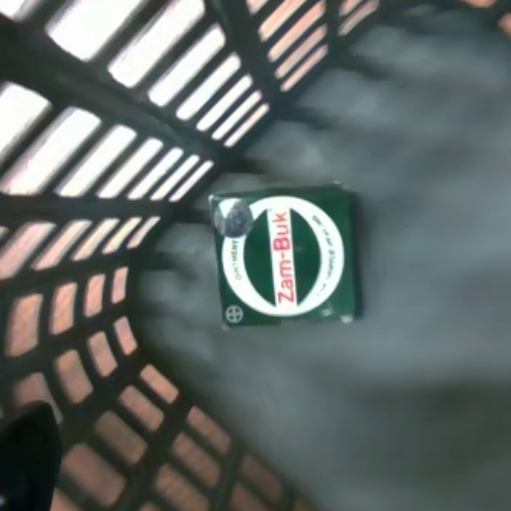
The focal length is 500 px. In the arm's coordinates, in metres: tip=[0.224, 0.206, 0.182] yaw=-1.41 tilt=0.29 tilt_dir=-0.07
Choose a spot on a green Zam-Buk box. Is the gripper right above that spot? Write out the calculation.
Green Zam-Buk box: pixel (286, 259)
Spot straight below the gripper: (286, 277)
Gap right in the picture ≈ 0.000 m
Gap up in the picture ≈ 0.008 m
Picture right, in the arm's axes = (cos(yaw), sin(yaw)) = (cos(-1.41), sin(-1.41)) = (0.160, -0.987)
Picture up, in the arm's axes = (-sin(yaw), cos(yaw)) = (0.987, 0.160)
Move = gap right × picture right + gap up × picture up = 0.000 × (0.160, -0.987) + 0.008 × (0.987, 0.160) = (0.008, 0.001) m
New position = tip + move = (0.224, 0.206) + (0.008, 0.001) = (0.232, 0.207) m
Distance to move = √(0.008² + 0.001²) = 0.008 m
Lined up (within 0.02 m)? 0.008 < 0.02, so yes
